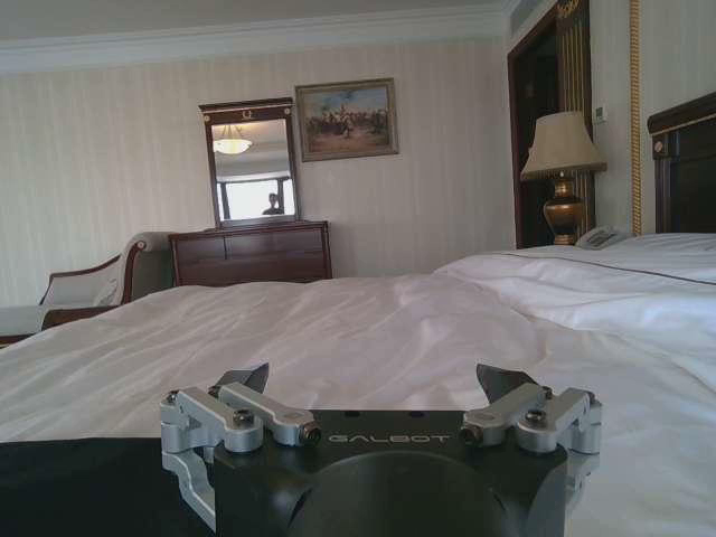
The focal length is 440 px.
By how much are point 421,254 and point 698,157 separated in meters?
2.195

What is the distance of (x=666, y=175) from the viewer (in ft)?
6.066

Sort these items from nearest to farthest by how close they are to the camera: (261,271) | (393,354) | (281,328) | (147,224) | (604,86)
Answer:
(393,354)
(281,328)
(604,86)
(261,271)
(147,224)

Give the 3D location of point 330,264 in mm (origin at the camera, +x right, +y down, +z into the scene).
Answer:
(-166, -58, 3244)

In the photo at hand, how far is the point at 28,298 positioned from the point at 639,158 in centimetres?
449.3

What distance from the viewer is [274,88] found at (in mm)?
3574

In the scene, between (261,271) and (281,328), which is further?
(261,271)

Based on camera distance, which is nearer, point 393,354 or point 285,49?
point 393,354

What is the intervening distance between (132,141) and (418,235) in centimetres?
249.8

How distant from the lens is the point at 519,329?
0.757 m

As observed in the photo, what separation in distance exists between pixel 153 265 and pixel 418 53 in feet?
8.809

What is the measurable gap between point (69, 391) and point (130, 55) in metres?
3.756

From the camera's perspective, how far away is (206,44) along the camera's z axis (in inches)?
138.54

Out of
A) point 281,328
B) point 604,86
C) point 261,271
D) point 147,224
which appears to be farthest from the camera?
point 147,224

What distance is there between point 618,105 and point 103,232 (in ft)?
12.363

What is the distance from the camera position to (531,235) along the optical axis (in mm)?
3588

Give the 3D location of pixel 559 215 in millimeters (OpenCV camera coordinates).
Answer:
(1131, -313, 2386)

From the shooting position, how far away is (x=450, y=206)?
370.1cm

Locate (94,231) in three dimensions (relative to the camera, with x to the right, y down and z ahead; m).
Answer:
(-2.166, -0.349, 3.647)

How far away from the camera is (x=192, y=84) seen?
3552 millimetres

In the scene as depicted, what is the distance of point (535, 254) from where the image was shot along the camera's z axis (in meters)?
1.135

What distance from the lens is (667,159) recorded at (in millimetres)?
1844

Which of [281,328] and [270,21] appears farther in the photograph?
[270,21]
